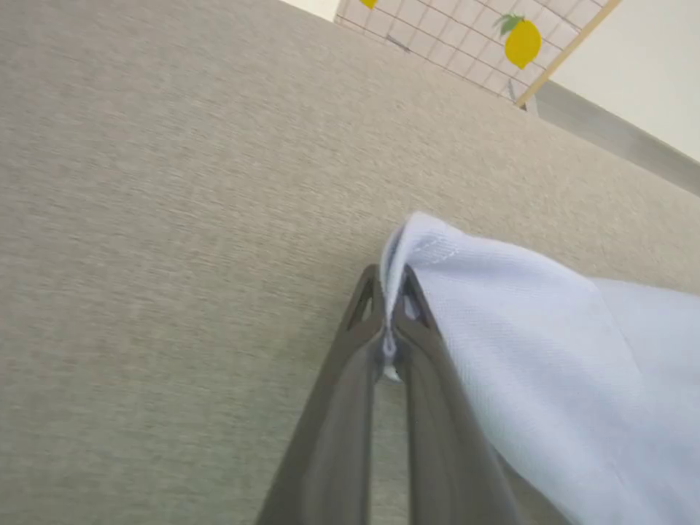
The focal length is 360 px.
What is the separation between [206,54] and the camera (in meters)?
0.206

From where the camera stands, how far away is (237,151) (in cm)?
18.4

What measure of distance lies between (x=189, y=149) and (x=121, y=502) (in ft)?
0.481

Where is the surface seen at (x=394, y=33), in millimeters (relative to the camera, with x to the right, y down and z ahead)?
(94, -486, 721)

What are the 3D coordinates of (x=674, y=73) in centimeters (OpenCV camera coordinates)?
(87.8, -51.2, 84.3)

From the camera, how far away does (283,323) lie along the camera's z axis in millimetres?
159

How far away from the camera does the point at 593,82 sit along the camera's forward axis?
91.7cm

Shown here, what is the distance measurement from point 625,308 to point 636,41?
991 mm

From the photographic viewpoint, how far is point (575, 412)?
0.168 m

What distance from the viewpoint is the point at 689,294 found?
25.5 centimetres

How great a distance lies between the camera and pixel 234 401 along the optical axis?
14.3 cm

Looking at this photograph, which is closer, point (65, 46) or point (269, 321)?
point (269, 321)

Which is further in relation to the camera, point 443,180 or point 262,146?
point 443,180

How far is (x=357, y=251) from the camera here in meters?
0.183

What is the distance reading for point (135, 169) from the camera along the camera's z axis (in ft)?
0.539

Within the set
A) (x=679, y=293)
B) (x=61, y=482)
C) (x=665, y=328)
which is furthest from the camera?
(x=679, y=293)

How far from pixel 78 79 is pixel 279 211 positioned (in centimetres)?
11.7

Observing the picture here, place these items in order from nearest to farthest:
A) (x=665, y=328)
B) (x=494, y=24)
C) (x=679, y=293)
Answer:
1. (x=665, y=328)
2. (x=679, y=293)
3. (x=494, y=24)

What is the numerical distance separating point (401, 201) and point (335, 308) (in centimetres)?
7.7

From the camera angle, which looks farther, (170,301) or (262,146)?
(262,146)

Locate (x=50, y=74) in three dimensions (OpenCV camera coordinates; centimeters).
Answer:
(-14.4, -9.1, 17.0)

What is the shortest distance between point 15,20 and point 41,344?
171 mm

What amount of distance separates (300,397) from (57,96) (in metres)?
0.178
